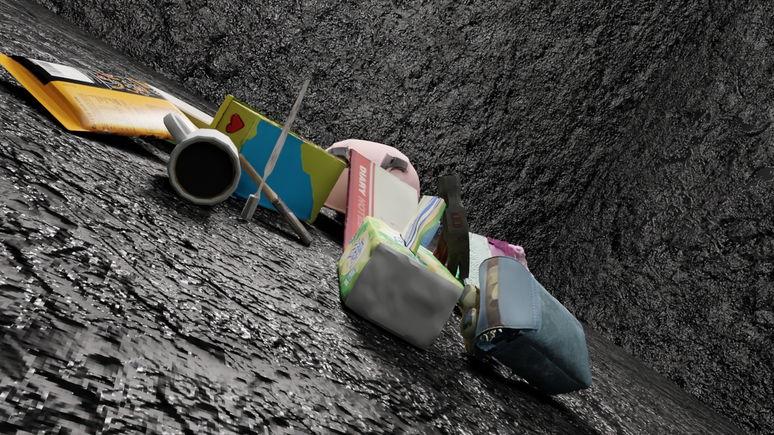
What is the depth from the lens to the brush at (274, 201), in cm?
72.1
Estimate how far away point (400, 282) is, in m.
0.57
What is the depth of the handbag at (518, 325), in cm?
67.9
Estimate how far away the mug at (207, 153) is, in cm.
62.3
